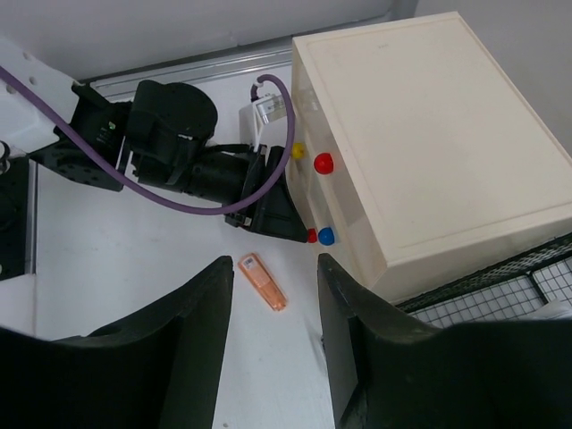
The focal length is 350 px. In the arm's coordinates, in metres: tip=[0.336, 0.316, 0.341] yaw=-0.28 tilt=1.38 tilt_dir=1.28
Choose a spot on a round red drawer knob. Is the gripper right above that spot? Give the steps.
Round red drawer knob: pixel (323, 163)
Where the gripper would land: (272, 359)
Gap right in the picture ≈ 0.040 m
Gap up in the picture ≈ 0.132 m
Picture right, in the arm's axes = (cos(yaw), sin(yaw)) = (cos(-0.28), sin(-0.28)) = (0.961, -0.276)
Picture up, in the arm's axes = (-sin(yaw), cos(yaw)) = (0.276, 0.961)
Move = gap right * picture right + gap up * picture up = 0.040 * (0.961, -0.276) + 0.132 * (0.276, 0.961) = (0.075, 0.116) m
Goal = tip + move = (0.336, 0.316) + (0.075, 0.116) = (0.411, 0.432) m
Length of the move = sqrt(0.075^2 + 0.116^2) = 0.138 m
Lined up (within 0.02 m)? 0.138 >= 0.02, so no
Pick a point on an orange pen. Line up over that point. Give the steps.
Orange pen: pixel (251, 265)
Where the gripper would land: (272, 359)
Gap right in the picture ≈ -0.029 m
Gap up in the picture ≈ 0.113 m
Picture right, in the arm's axes = (cos(yaw), sin(yaw)) = (cos(-0.28), sin(-0.28)) = (0.961, -0.276)
Picture up, in the arm's axes = (-sin(yaw), cos(yaw)) = (0.276, 0.961)
Move = gap right * picture right + gap up * picture up = -0.029 * (0.961, -0.276) + 0.113 * (0.276, 0.961) = (0.003, 0.117) m
Goal = tip + move = (0.336, 0.316) + (0.003, 0.117) = (0.339, 0.433) m
Length of the move = sqrt(0.003^2 + 0.117^2) = 0.117 m
Lined up before moving (within 0.02 m)? 0.117 >= 0.02, so no
